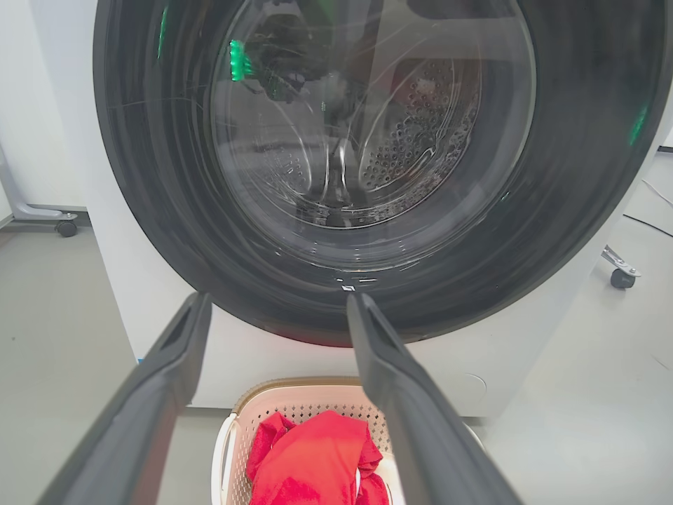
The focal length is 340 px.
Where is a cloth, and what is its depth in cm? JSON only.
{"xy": [308, 456], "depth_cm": 39.1}
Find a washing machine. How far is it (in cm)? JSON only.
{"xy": [215, 90], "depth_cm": 30.9}
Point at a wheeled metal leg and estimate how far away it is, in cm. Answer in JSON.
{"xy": [623, 278], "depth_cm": 95.6}
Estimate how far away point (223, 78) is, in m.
0.306
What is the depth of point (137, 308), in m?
0.442
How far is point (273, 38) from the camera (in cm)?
29.2
